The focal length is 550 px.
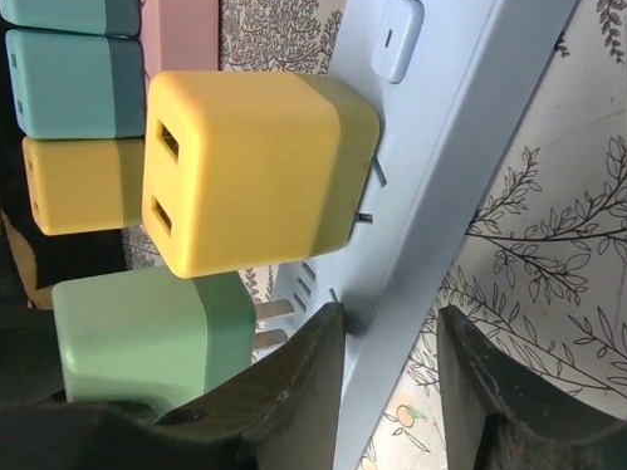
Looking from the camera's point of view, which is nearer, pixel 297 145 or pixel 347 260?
pixel 297 145

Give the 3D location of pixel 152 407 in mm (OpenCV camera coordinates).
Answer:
(-41, 45, 146)

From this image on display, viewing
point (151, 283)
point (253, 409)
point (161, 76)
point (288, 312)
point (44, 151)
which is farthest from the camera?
point (44, 151)

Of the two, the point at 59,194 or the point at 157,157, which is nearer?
the point at 157,157

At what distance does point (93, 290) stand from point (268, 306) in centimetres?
5.3

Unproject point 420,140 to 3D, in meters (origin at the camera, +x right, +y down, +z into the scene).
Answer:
(0.023, -0.021, 0.117)

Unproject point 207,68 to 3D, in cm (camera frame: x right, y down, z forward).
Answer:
(-4.5, -7.2, 24.6)

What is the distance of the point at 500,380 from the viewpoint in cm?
8.7

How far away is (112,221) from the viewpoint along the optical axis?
0.261 m

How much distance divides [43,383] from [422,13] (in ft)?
0.457

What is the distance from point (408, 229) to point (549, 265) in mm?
36

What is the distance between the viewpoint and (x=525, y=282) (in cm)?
13.1

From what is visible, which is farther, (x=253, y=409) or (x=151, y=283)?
(x=151, y=283)

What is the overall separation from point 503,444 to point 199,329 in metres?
0.091

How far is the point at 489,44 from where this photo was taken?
10.1cm

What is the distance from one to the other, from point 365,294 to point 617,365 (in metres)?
0.064

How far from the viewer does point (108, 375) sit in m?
0.134

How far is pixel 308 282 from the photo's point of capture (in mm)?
164

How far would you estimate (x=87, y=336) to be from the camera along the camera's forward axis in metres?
0.129

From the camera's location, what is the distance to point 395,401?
0.600ft

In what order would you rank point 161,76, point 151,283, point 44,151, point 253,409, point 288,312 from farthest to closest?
point 44,151, point 288,312, point 151,283, point 161,76, point 253,409

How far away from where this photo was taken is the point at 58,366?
0.524 ft

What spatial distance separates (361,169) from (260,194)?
0.026 meters
